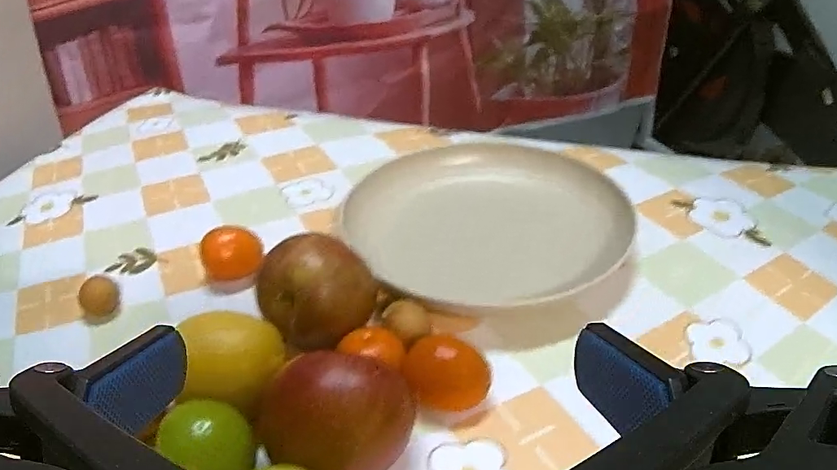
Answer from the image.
Q1. Scanning the photo from top to bottom, do you reach the small round orange tangerine at <229, 251> after the lemon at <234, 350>?
A1. no

Q2. Suppose a radar at the camera lens pinged once. Would the echo off the red apple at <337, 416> arrive before the echo off the small round orange tangerine at <229, 251>?
A2. yes

Q3. Should a planner that only sees the right half of the picture be able to grasp the small round orange tangerine at <229, 251>?
A3. no

Q4. Does reaching the small round orange tangerine at <229, 251> with the camera take a longer move than reaching the red apple?
A4. yes

